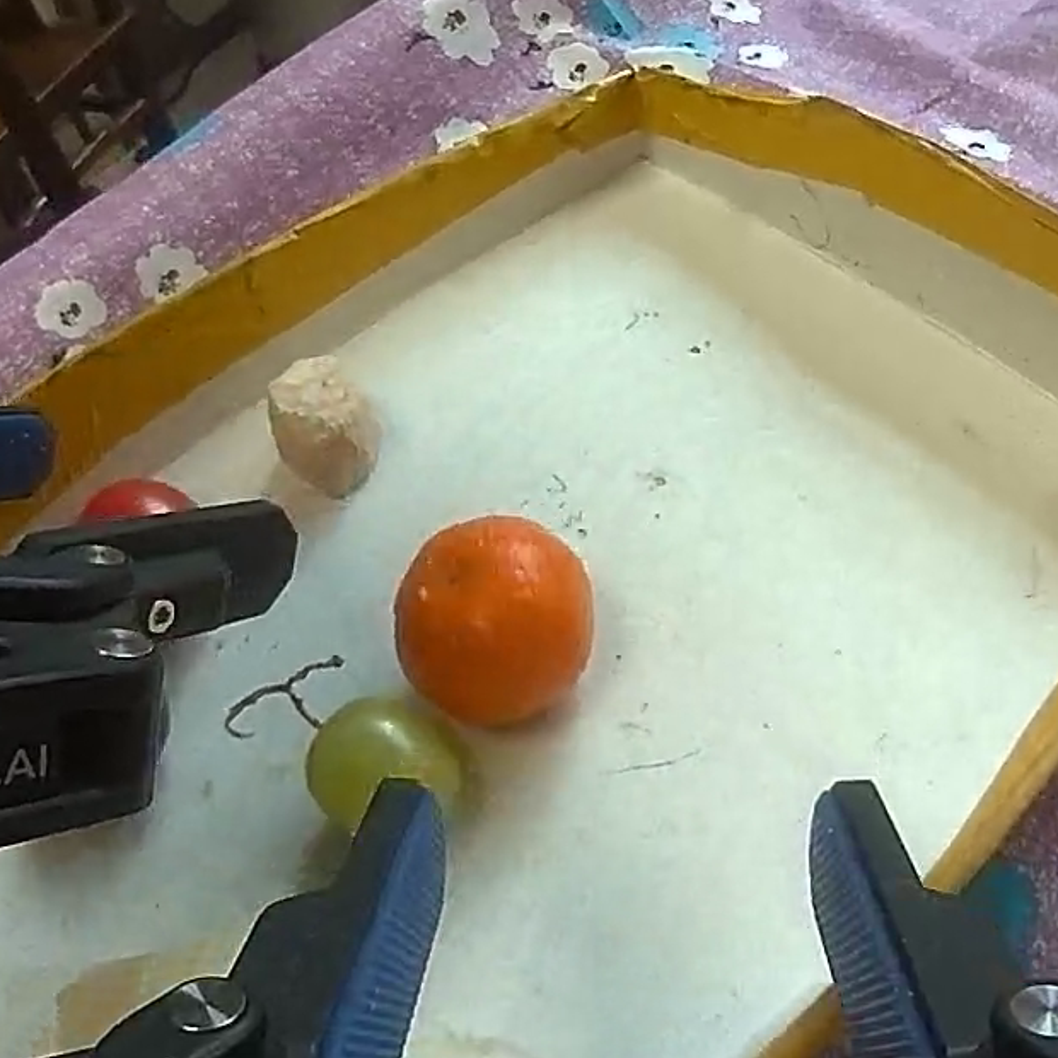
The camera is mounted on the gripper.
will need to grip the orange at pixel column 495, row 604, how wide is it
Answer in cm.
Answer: I'd estimate 3.4 centimeters.
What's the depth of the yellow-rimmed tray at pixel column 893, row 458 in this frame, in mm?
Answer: About 214 millimeters.
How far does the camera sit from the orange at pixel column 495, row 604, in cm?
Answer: 17.2 centimeters.
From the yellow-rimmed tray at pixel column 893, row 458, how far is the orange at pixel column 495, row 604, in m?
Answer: Just about 0.092 meters.
